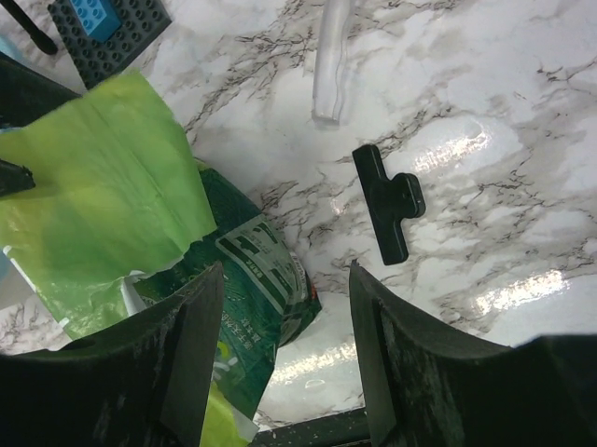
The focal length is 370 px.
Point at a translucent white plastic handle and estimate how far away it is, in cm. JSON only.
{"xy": [328, 95], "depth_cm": 29.7}
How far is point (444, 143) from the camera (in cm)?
29.0
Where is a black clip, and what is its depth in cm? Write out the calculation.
Position in the image: (395, 199)
Opposite edges: (368, 208), (421, 193)
Apparent size = √((421 − 368)² + (208 − 193)²) = 55 px
True size ≈ 4.4 cm
Distance from the camera = focal length × true size ÷ apparent size = 370 × 4.4 ÷ 55 = 29.6 cm
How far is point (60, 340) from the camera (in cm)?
45.4
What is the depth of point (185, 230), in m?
0.20
